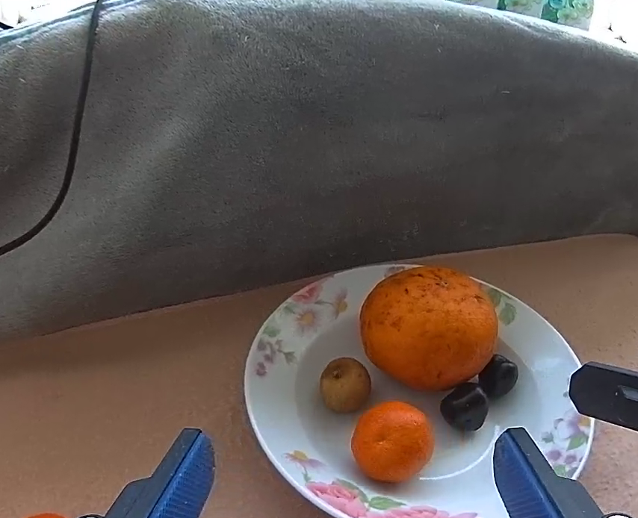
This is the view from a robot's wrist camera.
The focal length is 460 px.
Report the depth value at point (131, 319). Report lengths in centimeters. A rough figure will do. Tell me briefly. The camera sees point (131, 319) at a depth of 27 cm.
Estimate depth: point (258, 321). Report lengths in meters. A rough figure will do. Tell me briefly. The camera is separated from point (258, 321) by 0.28 m.
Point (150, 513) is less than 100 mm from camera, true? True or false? true
